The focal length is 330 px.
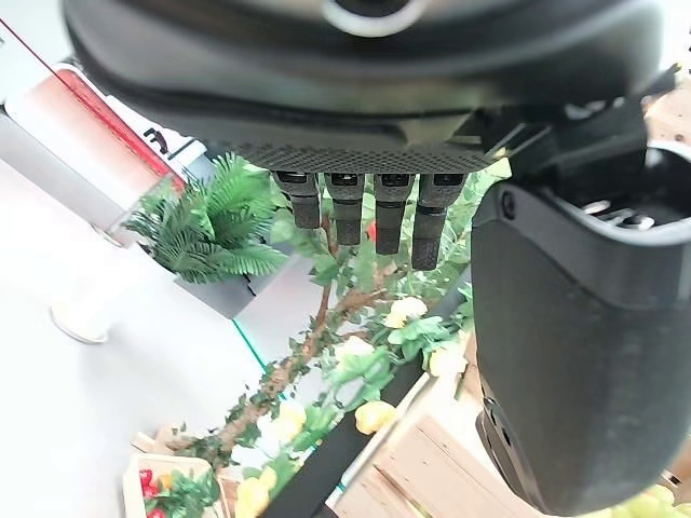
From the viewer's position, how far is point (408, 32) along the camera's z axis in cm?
4.3

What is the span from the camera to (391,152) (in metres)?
0.065

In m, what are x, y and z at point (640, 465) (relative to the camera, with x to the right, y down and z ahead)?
(0.059, 0.042, 0.069)

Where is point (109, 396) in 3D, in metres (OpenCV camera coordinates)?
(-1.006, 0.506, 1.309)

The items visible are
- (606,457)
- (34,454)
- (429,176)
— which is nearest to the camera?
(606,457)

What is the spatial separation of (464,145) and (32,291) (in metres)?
1.973

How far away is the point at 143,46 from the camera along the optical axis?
0.044 metres

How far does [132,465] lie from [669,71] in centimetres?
137.8

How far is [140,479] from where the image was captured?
38.71 inches

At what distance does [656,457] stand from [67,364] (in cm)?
172.7

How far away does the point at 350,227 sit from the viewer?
16.9 cm

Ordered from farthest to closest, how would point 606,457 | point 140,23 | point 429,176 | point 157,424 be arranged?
point 157,424
point 429,176
point 606,457
point 140,23

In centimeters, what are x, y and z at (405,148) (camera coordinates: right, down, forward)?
(0.8, -2.3, 6.2)

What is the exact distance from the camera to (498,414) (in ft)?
0.338

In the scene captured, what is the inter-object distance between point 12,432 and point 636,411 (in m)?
1.385

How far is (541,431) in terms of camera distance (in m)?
0.081

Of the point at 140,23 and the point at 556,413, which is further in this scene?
the point at 556,413

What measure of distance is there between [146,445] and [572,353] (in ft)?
5.149

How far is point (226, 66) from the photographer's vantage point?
0.045m

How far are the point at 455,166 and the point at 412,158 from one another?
0.010m

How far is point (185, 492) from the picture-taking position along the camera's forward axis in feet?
3.395

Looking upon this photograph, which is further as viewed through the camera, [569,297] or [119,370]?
[119,370]

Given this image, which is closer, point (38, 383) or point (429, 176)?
point (429, 176)
